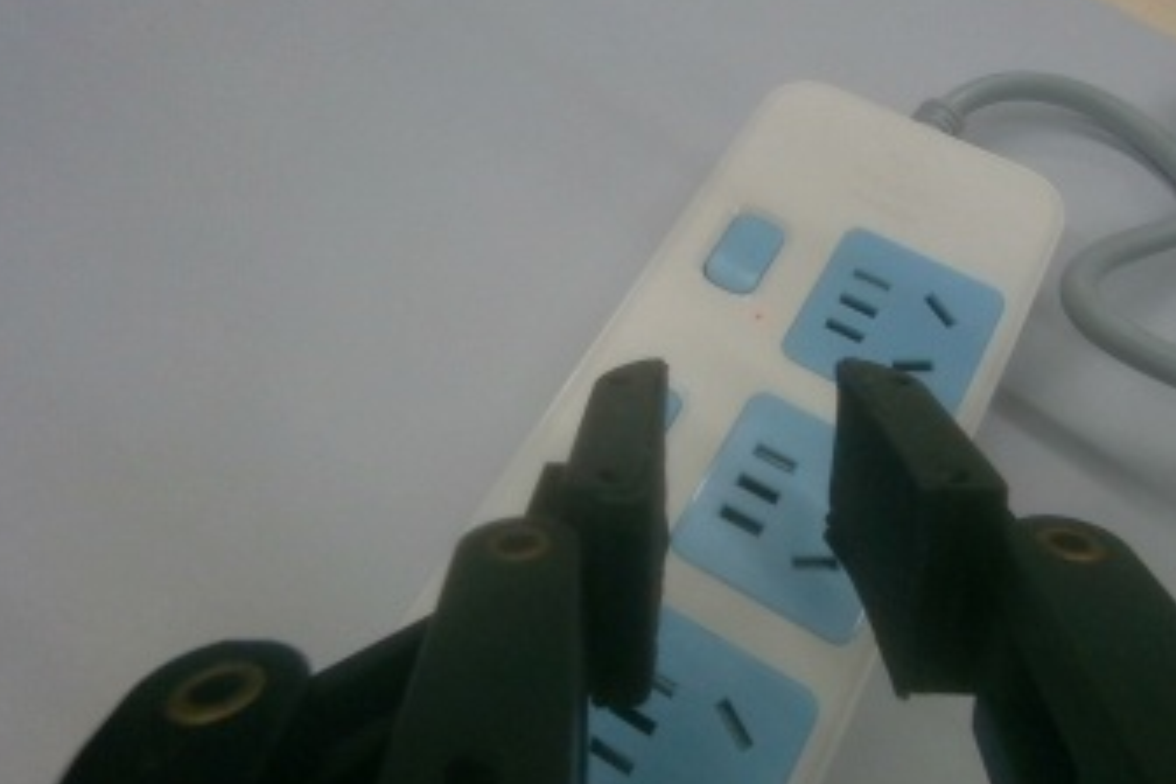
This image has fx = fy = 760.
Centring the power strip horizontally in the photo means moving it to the left.
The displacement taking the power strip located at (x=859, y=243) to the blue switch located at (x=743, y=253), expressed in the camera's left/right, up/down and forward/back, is 2.4 centimeters to the left, 0.2 centimeters down and 0.1 centimeters back.
